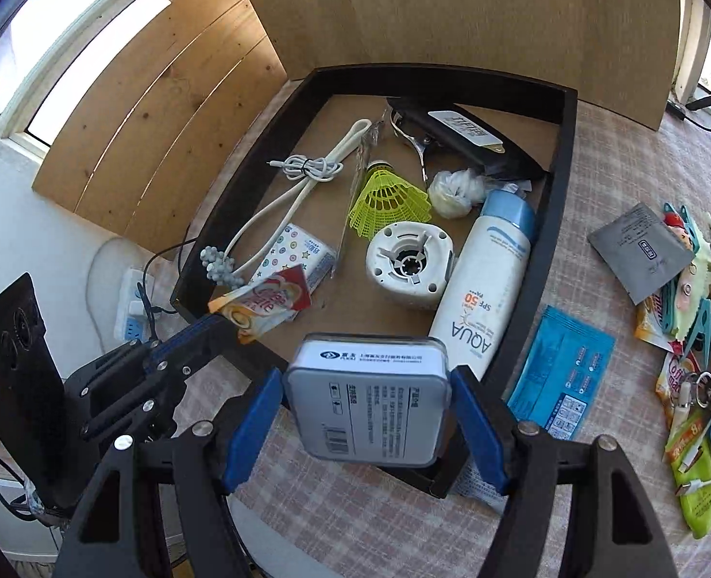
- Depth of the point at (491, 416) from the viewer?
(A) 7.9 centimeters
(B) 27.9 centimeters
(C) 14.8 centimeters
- A
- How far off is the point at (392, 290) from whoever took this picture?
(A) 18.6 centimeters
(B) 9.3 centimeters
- A
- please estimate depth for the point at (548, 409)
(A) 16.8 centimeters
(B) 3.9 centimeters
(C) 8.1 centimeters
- A
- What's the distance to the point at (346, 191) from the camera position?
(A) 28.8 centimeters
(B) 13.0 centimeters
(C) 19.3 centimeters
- A
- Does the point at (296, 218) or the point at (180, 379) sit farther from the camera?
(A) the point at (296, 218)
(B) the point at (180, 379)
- A
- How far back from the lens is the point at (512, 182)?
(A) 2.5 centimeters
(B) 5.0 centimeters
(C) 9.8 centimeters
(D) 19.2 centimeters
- D
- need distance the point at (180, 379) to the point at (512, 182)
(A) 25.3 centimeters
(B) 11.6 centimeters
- A
